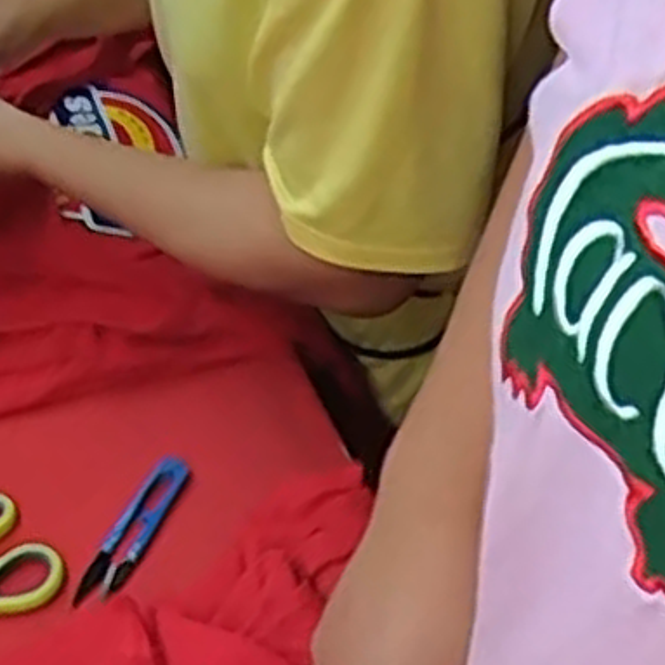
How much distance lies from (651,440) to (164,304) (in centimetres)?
54.8

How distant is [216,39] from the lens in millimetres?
645

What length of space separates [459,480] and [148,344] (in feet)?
1.04

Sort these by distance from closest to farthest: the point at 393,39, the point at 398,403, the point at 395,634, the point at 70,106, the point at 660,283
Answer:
the point at 660,283 < the point at 395,634 < the point at 393,39 < the point at 398,403 < the point at 70,106

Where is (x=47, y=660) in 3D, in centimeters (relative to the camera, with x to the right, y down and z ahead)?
(-13.6, 15.7, 55.9)

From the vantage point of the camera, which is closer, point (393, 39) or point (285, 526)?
point (393, 39)

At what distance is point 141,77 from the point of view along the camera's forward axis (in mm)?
995

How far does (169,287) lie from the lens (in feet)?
2.52

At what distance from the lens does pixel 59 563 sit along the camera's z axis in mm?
644

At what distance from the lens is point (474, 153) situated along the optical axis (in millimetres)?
584

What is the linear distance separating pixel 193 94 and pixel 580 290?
1.510 ft

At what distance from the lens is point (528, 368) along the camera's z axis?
28.4 centimetres

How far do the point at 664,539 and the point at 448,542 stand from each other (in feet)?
0.77

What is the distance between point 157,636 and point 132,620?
21 mm

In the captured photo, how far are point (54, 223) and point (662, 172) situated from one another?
648 mm

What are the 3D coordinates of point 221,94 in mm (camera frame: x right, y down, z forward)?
(-64, -136, 665)

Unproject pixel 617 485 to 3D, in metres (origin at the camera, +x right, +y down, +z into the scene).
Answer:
(0.061, 0.033, 0.256)

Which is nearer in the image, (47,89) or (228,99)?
(228,99)

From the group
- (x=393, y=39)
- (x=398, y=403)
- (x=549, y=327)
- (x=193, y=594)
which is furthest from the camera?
(x=398, y=403)

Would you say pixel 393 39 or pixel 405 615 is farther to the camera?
pixel 393 39

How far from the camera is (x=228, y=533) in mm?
658

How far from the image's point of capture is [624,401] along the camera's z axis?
9.95 inches

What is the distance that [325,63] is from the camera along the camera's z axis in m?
0.56
